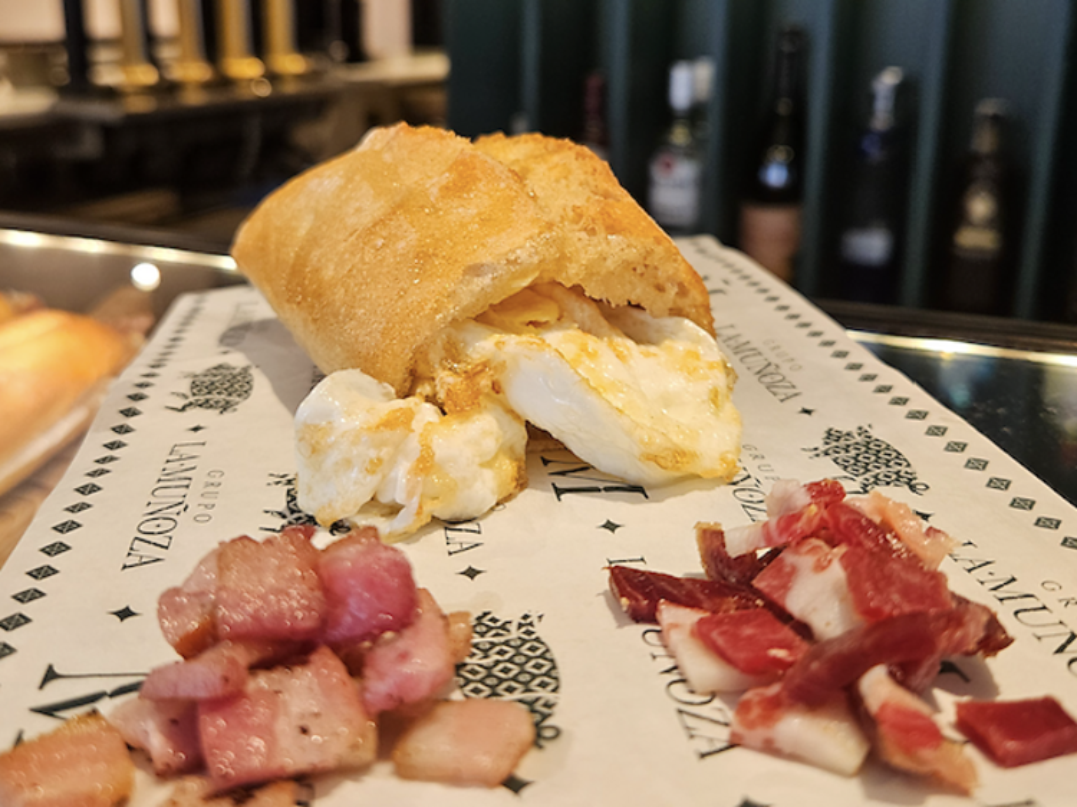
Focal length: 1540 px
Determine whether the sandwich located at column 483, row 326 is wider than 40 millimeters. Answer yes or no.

Yes

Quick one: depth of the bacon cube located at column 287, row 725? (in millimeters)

It's about 248 millimeters away.

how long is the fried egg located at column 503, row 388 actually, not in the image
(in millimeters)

I'd say 91 millimeters.

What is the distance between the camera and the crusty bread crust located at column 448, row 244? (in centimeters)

Roughly 32.8 centimeters.

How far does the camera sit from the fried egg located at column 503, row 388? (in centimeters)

Somewhere near 32.2 centimeters.

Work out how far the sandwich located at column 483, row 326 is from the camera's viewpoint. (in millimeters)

Estimated at 328 millimeters.

